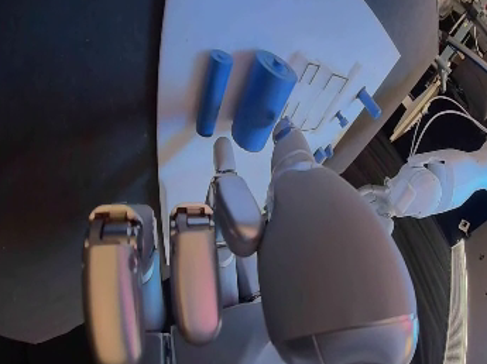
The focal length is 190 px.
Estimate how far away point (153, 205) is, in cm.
17.7
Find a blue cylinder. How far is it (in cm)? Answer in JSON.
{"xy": [271, 81], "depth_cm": 11.7}
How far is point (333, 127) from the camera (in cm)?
32.0
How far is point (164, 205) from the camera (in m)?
0.186
